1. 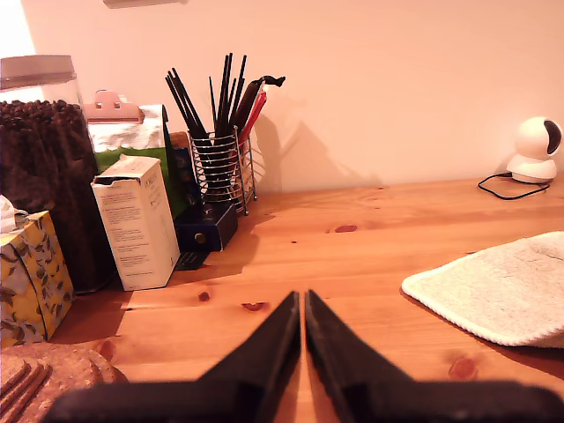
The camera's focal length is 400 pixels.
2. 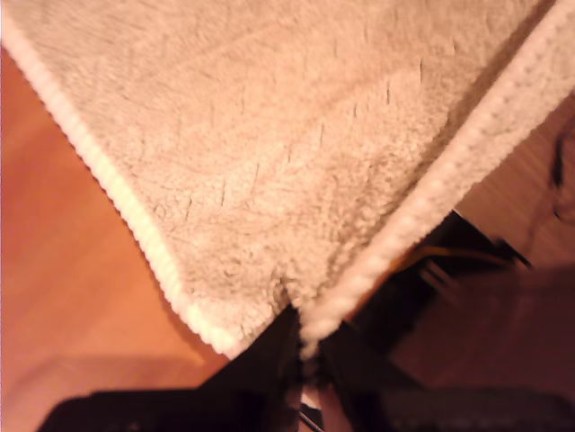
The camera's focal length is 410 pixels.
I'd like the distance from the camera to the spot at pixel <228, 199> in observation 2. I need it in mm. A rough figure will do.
185 millimetres.
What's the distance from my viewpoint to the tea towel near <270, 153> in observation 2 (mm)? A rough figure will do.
189 millimetres.
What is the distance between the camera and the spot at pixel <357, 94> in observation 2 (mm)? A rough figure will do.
188 millimetres.
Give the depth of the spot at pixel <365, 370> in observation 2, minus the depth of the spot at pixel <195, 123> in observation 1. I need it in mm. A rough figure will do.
-611 millimetres.
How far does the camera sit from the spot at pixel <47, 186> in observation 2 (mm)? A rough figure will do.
197 millimetres.
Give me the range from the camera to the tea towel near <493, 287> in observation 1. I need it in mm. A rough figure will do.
430 millimetres.
